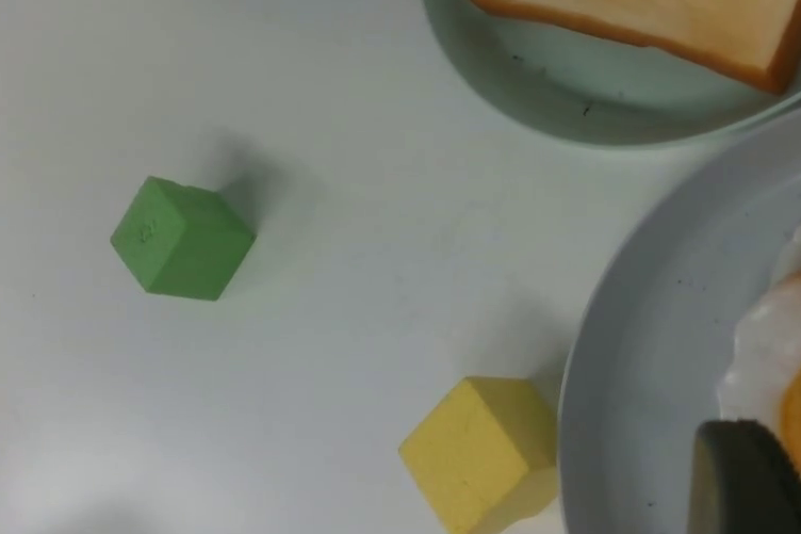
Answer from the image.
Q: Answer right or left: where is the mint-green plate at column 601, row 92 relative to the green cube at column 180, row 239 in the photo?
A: right
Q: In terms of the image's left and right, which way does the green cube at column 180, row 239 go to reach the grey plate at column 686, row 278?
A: right
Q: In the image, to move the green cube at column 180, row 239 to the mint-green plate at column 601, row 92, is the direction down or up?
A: up
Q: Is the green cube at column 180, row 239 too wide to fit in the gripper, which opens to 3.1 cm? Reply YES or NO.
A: YES
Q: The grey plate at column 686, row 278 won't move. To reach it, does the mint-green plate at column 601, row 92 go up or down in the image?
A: down
